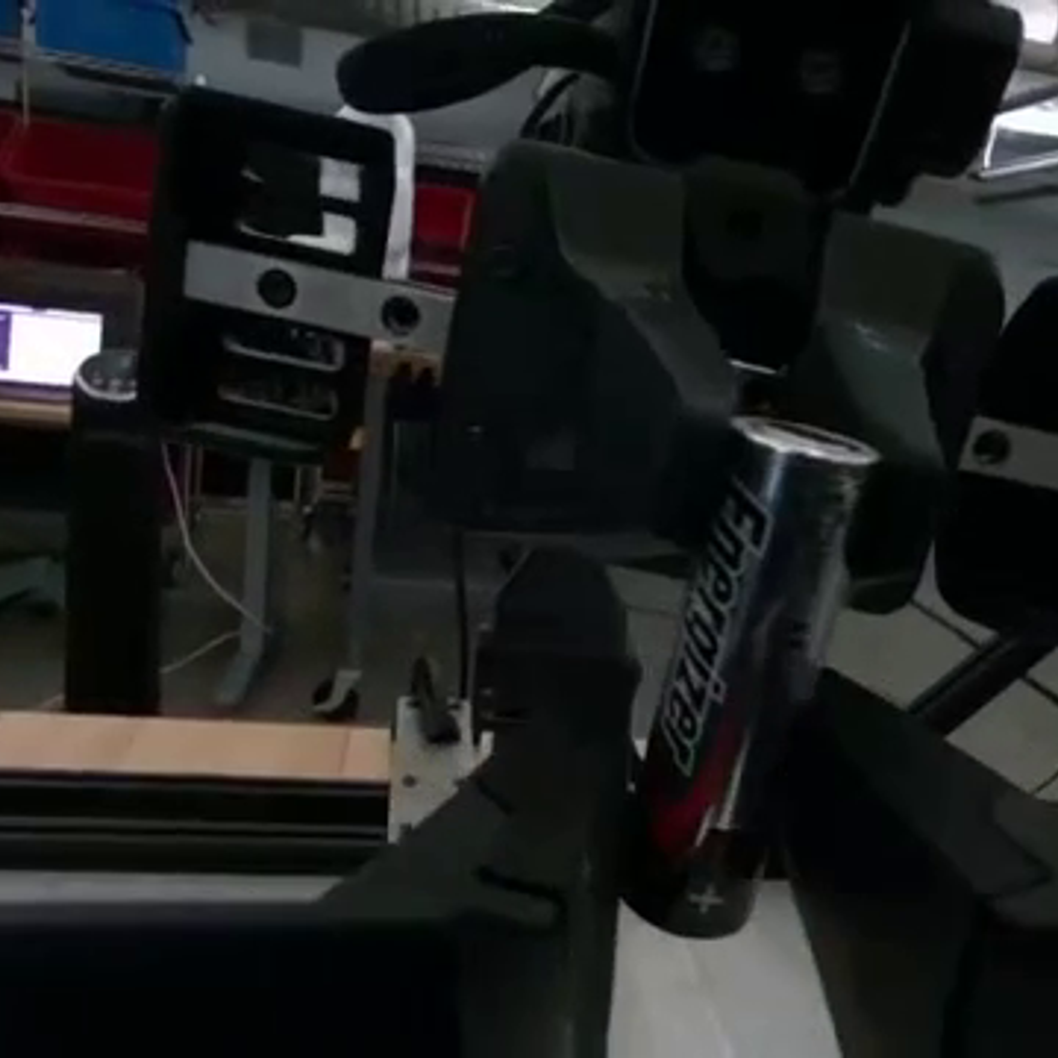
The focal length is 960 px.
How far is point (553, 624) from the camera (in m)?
0.467
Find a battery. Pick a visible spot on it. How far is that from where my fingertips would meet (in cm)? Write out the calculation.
Where the fingertips would meet: at (694, 705), depth ≈ 11.0 cm
Battery: at (765, 592), depth ≈ 8.4 cm
Ahead = object depth − fingertip depth = 8.4 − 11.0 = -2.6 cm
Right of the fingertips ≈ 0.4 cm
Down from the fingertips ≈ -1.4 cm
Total distance = √(ahead² + right² + down²) = √((-2.6)² + 0.4² + (-1.4)²) = 3.0 cm
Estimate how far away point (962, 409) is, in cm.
15.6
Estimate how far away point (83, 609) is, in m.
1.441
